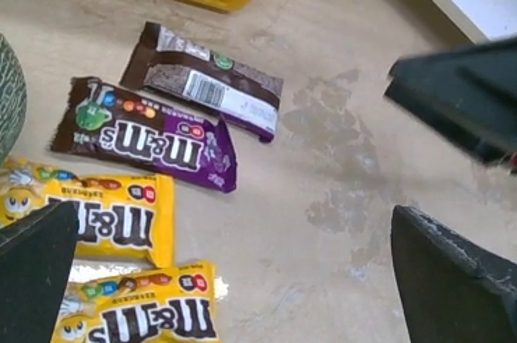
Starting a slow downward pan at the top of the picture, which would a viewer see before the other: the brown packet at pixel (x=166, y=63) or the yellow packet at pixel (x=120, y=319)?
the brown packet

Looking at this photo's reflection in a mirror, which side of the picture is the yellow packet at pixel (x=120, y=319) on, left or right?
right

